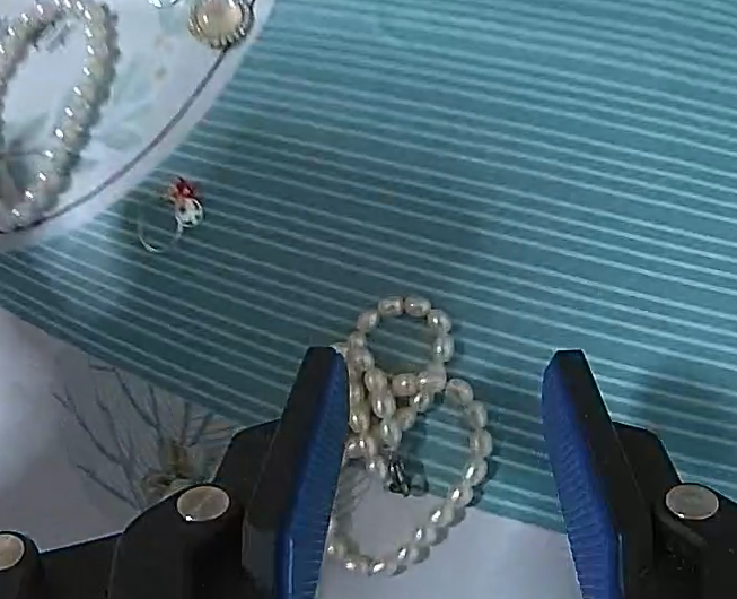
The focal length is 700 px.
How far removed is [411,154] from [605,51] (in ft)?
0.193

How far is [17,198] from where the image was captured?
0.216 metres

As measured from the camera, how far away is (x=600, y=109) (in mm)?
165

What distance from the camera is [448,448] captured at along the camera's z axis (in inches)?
6.47

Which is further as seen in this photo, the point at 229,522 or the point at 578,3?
the point at 578,3

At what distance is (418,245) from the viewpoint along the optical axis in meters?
0.174

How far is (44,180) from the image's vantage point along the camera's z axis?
21.3 centimetres

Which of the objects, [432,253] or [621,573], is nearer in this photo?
[621,573]

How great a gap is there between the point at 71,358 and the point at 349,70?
0.120 meters

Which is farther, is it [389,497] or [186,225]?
[186,225]

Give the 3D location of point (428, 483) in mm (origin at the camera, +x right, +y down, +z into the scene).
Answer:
(14, 45, 165)

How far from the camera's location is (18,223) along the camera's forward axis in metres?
0.214

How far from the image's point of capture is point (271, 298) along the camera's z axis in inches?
7.20

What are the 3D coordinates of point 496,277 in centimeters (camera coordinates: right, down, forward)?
(3.1, -0.5, 16.7)

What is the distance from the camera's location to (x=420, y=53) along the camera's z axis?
181 mm

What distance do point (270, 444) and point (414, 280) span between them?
3.27 inches

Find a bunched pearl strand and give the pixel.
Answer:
(403, 413)

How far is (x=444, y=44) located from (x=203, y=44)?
0.077 metres
